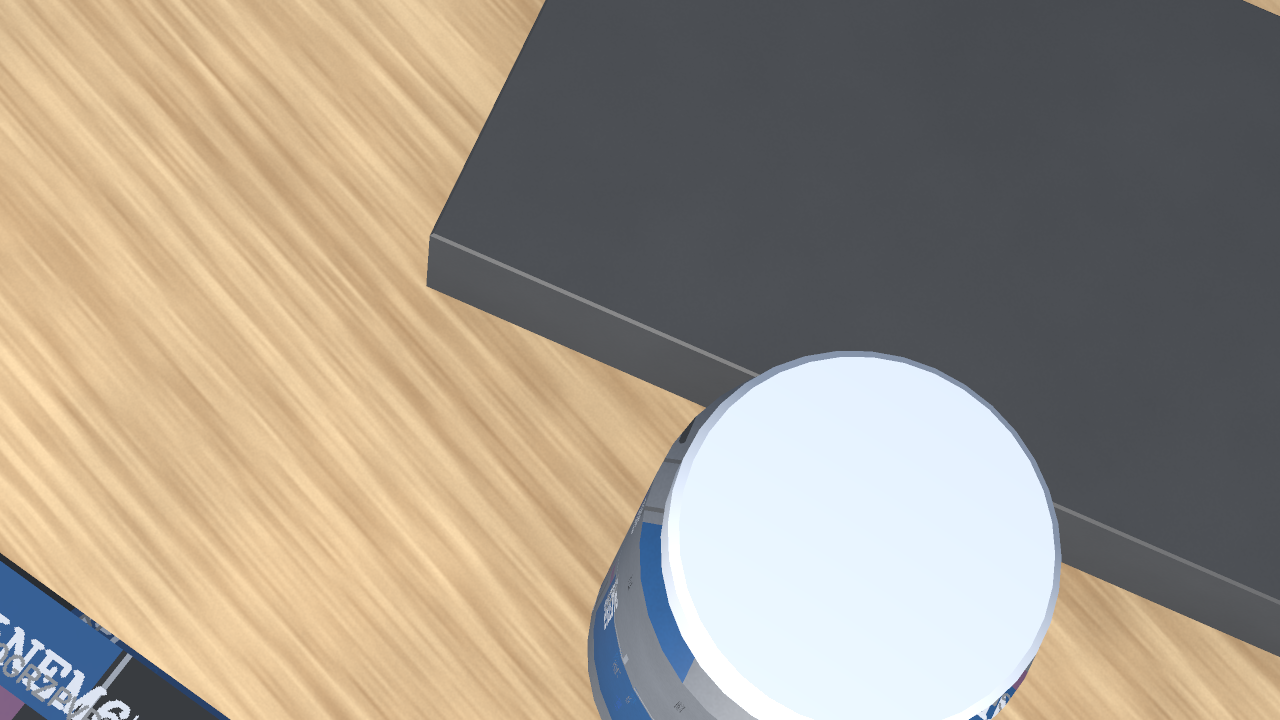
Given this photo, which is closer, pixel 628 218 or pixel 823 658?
pixel 823 658

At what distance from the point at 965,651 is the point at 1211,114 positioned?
0.225 meters

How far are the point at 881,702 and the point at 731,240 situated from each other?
0.558ft

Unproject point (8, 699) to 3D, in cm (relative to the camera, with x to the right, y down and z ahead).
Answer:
(-7.2, 3.9, 23.4)

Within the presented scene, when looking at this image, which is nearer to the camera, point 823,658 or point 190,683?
point 823,658

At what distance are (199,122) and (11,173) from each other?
53mm

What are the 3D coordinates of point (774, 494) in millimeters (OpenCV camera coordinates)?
(27, 27, 419)

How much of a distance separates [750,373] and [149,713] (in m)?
0.312

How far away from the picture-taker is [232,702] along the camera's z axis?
530mm

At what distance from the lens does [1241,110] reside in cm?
57.6

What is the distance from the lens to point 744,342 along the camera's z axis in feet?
1.758

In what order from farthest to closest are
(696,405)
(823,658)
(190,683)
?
(696,405)
(190,683)
(823,658)

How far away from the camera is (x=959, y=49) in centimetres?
57.1

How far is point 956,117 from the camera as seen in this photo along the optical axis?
56.4 centimetres

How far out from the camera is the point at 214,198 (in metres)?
0.572

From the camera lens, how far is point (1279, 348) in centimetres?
55.4

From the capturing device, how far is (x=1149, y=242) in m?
0.559

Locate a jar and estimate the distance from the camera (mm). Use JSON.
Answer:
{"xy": [831, 556], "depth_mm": 417}
